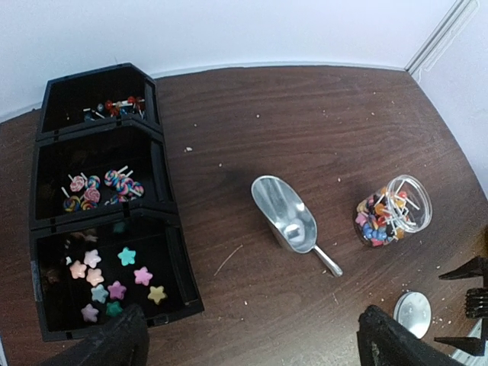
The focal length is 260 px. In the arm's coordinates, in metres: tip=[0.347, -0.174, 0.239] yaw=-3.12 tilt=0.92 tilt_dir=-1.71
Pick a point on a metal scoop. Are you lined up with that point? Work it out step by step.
Metal scoop: pixel (292, 223)
Where the gripper would land if lowered vertically: (213, 315)
Error right in the image ≈ 0.100 m
Error up in the image ≈ 0.124 m
Image right, in the arm's axes = (cos(yaw), sin(yaw)) = (cos(-3.12), sin(-3.12)) = (-1.000, -0.022)
Image up, in the arm's axes = (-sin(yaw), cos(yaw)) = (0.022, -1.000)
Move = error right * image right + error up * image up = 0.100 * (-1.000, -0.022) + 0.124 * (0.022, -1.000) = (-0.097, -0.126) m
Target = tip + move = (0.347, -0.174) + (-0.097, -0.126) = (0.250, -0.300) m
Length of the move = sqrt((-0.097)^2 + (-0.126)^2) = 0.159 m
Lined up (within 0.02 m)? 0.159 >= 0.02, so no
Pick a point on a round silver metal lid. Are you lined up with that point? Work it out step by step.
Round silver metal lid: pixel (412, 313)
Where the gripper would land if lowered vertically: (213, 315)
Error right in the image ≈ 0.329 m
Error up in the image ≈ -0.020 m
Image right, in the arm's axes = (cos(yaw), sin(yaw)) = (cos(-3.12), sin(-3.12)) = (-1.000, -0.022)
Image up, in the arm's axes = (-sin(yaw), cos(yaw)) = (0.022, -1.000)
Move = error right * image right + error up * image up = 0.329 * (-1.000, -0.022) + (-0.020) * (0.022, -1.000) = (-0.329, 0.013) m
Target = tip + move = (0.347, -0.174) + (-0.329, 0.013) = (0.018, -0.161) m
Length of the move = sqrt((-0.329)^2 + 0.013^2) = 0.329 m
Lined up (within 0.02 m)? 0.329 >= 0.02, so no
